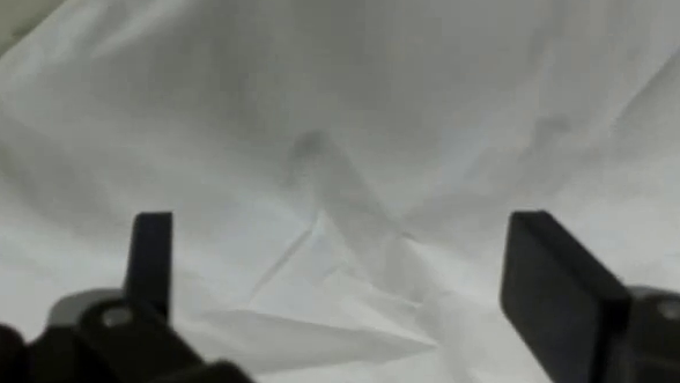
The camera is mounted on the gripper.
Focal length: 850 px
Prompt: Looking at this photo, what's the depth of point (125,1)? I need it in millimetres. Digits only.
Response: 161

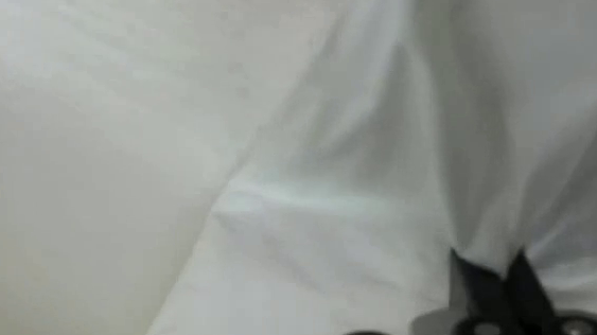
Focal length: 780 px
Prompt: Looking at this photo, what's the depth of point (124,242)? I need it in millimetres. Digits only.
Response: 185

